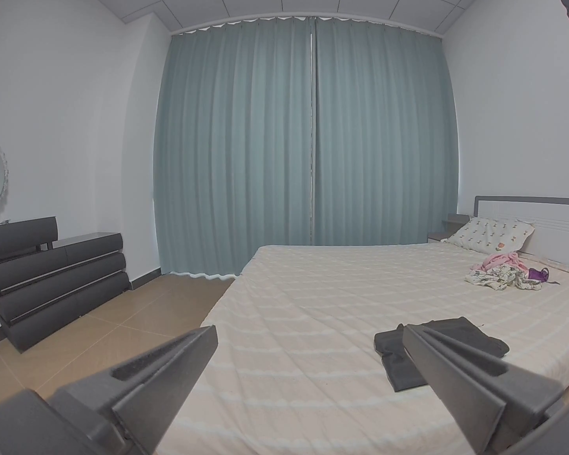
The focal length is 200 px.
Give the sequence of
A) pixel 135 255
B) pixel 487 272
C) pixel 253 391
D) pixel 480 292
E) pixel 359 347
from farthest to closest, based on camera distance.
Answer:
pixel 135 255 → pixel 487 272 → pixel 480 292 → pixel 359 347 → pixel 253 391

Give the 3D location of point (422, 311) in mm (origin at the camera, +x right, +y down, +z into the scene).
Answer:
(454, 284, 556)

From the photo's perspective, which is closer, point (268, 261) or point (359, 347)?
point (359, 347)

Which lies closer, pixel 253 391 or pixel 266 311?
pixel 253 391

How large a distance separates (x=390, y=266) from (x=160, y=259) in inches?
89.71

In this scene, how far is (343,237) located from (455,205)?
1377 millimetres

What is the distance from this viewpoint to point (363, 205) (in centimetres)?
188.2

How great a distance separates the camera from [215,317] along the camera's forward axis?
0.584 meters

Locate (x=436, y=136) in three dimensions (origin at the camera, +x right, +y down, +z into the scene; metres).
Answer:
(1.598, -0.989, 1.707)

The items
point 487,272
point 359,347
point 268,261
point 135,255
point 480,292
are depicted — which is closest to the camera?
point 359,347

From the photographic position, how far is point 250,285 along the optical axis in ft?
2.774

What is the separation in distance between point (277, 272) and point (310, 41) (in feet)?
7.614

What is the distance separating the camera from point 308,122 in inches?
71.72

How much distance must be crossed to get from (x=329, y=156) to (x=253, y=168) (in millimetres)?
731

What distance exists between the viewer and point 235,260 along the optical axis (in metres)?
2.087

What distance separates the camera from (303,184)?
1904mm

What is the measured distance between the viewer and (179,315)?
1.327m

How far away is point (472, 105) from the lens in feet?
4.425

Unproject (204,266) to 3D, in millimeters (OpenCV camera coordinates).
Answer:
(-863, 415, 2123)

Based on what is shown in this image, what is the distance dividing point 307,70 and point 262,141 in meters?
0.880

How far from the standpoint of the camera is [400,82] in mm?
1665

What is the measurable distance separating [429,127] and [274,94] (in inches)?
65.09
